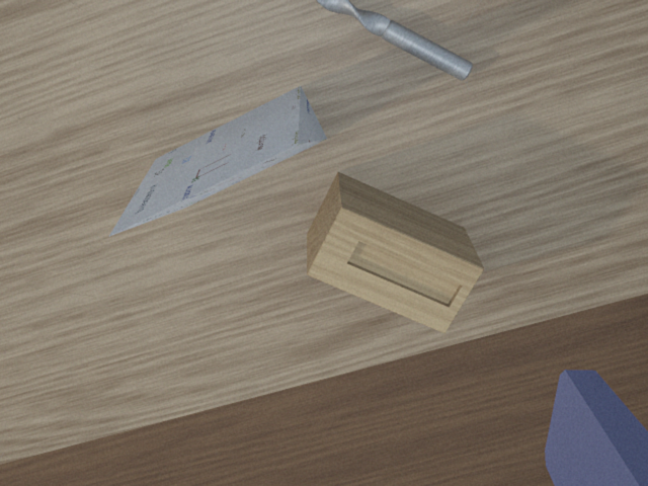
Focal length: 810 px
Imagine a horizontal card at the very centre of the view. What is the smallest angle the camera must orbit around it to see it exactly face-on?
About 23 deg
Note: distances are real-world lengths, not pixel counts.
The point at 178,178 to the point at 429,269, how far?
About 12.7cm
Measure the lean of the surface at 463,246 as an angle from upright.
About 0 deg
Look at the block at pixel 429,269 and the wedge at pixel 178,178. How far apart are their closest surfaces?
About 1.8cm
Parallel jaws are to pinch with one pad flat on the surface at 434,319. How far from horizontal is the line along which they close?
About 90 deg
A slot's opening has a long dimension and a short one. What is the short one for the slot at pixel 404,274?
About 1.3cm
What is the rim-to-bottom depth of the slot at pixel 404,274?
About 0.4cm
